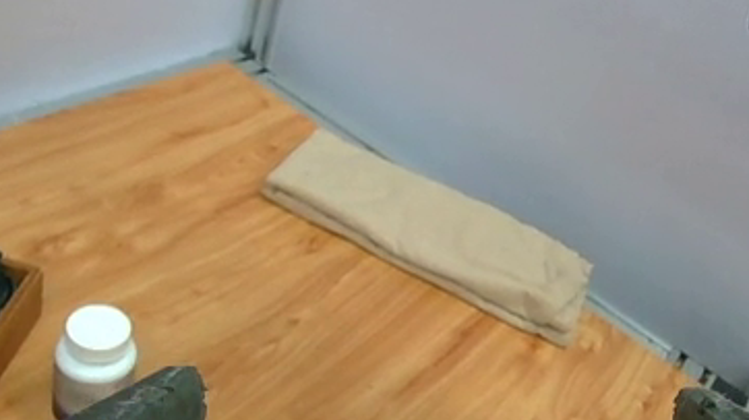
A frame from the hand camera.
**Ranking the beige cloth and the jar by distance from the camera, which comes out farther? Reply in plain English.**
I think the beige cloth.

